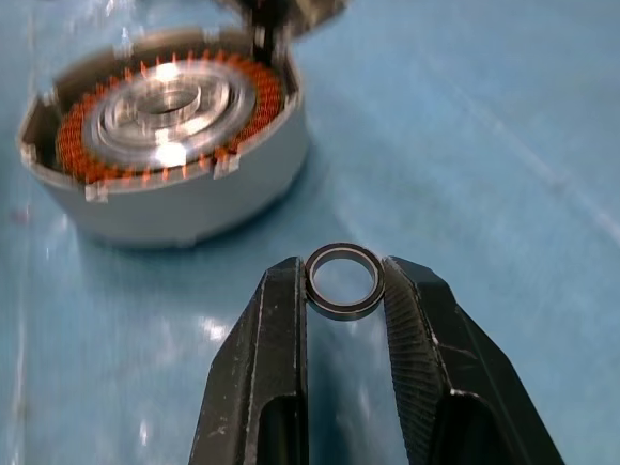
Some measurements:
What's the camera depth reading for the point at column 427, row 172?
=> 0.160 meters.
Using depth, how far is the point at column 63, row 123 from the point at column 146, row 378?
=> 0.102 meters.
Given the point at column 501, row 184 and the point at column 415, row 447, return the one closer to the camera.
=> The point at column 415, row 447.
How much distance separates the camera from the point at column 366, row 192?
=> 0.155 meters.
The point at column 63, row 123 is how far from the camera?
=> 0.154 meters.
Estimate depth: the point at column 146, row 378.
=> 0.116 meters.
